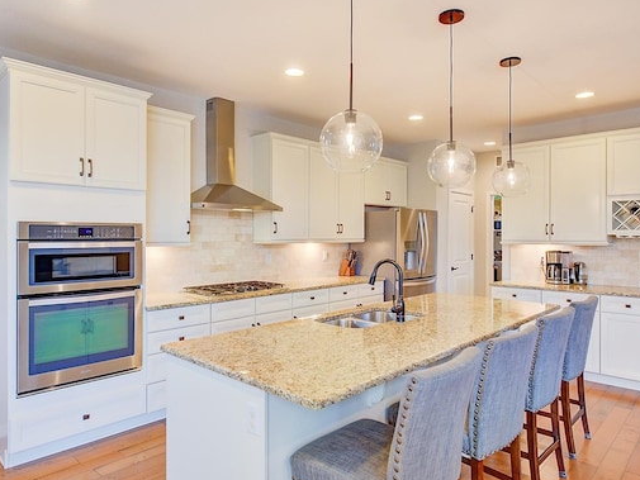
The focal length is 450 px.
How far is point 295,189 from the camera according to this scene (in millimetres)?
4638

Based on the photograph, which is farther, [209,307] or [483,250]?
[483,250]

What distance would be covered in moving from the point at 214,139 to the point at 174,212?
0.85 meters

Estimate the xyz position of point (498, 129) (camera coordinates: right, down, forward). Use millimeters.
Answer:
(2089, -1287, 5227)

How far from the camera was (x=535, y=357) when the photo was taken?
228 centimetres

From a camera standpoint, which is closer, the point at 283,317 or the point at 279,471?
the point at 279,471

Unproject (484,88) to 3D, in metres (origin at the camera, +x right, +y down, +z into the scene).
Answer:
(1.40, -1.29, 3.80)

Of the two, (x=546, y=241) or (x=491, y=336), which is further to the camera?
(x=546, y=241)

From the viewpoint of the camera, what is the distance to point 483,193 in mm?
6682

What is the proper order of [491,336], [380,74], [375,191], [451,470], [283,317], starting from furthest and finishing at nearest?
1. [375,191]
2. [283,317]
3. [380,74]
4. [491,336]
5. [451,470]

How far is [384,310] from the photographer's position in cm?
292

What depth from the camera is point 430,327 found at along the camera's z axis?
243 cm

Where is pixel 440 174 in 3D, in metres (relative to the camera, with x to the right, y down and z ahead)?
(0.80, -0.43, 2.96)

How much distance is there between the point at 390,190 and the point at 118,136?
348cm

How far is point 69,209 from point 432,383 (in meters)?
2.58

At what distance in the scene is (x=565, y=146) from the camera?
4581mm

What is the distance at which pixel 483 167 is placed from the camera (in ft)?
21.8

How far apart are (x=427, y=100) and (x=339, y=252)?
2.13 metres

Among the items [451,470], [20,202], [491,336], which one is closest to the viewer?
[451,470]

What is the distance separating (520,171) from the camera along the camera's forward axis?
338 centimetres

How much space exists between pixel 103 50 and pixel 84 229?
4.04 ft

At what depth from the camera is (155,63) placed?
3.36 meters

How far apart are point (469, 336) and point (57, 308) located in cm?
248
